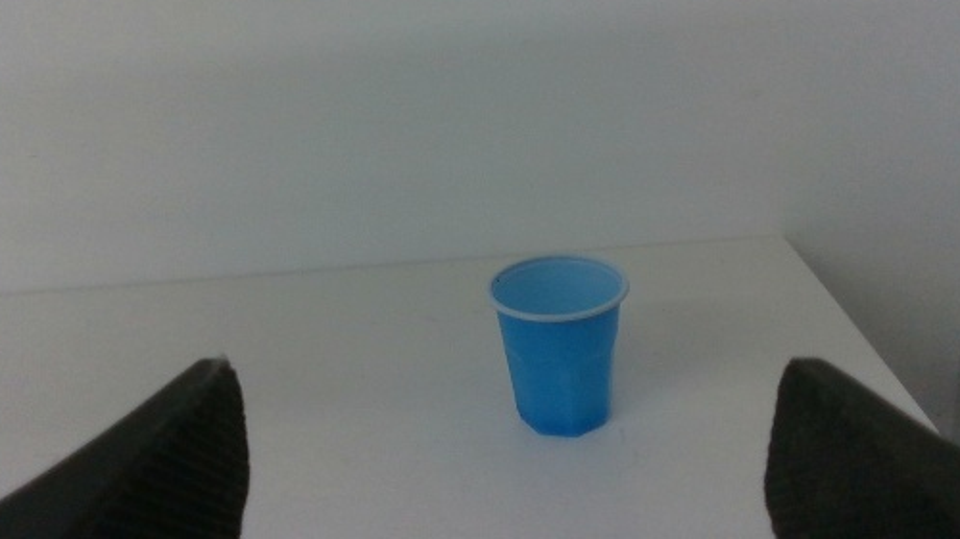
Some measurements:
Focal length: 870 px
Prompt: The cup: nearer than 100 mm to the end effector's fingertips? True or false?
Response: False.

